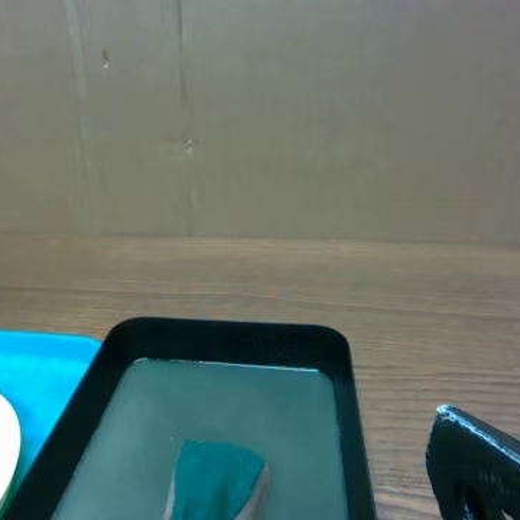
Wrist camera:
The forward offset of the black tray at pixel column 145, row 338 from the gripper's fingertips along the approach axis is twenty-six centimetres.
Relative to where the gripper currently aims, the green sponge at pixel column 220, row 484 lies one centimetre to the right and fifteen centimetres down.
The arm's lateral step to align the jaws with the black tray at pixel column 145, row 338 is five centimetres to the left.
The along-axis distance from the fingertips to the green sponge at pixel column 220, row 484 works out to eleven centimetres.
